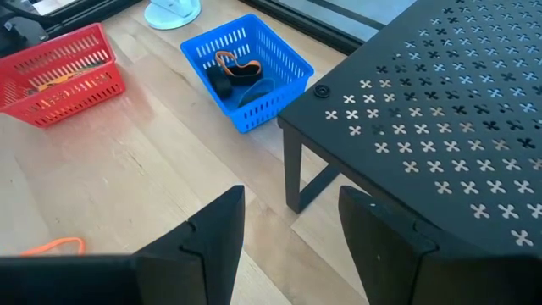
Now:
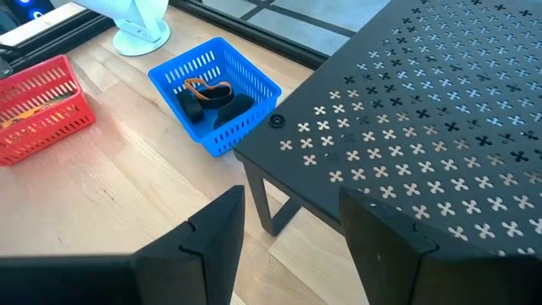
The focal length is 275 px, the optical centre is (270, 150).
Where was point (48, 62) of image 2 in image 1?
[83, 29]
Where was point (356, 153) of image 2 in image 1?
[402, 127]
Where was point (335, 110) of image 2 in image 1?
[382, 85]
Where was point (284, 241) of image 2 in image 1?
[306, 219]
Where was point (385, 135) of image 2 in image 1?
[433, 112]
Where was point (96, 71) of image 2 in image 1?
[126, 42]
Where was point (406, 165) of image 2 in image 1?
[454, 142]
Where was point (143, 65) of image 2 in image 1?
[173, 39]
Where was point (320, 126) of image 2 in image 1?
[366, 99]
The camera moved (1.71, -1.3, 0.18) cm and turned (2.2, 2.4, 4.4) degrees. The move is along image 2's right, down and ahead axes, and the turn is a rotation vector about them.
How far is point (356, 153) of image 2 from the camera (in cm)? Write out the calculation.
Match in image 1: (402, 127)
Lens distortion: small
Without the rotation = (402, 127) rotated by (-2.2, -2.4, -4.4) degrees = (386, 129)
Shift in x = 386 - 356 = 30 px
Pixels from centre = 386 - 270 = 116 px
Depth = (focal length · move right - pixels from centre · move ahead) / shift = (275 · 1.71 - 116 · 0.18) / 30 = (470.25 - 20.88) / 30 = 449.37 / 30 = 15.0 cm
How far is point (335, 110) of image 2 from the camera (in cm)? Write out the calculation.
Match in image 1: (382, 85)
Lens distortion: small
Without the rotation = (382, 85) rotated by (-2.2, -2.4, -4.4) degrees = (363, 89)
Shift in x = 363 - 335 = 28 px
Pixels from centre = 363 - 270 = 93 px
Depth = (focal length · move right - pixels from centre · move ahead) / shift = (275 · 1.71 - 93 · 0.18) / 28 = (470.25 - 16.74) / 28 = 453.51 / 28 = 16.2 cm
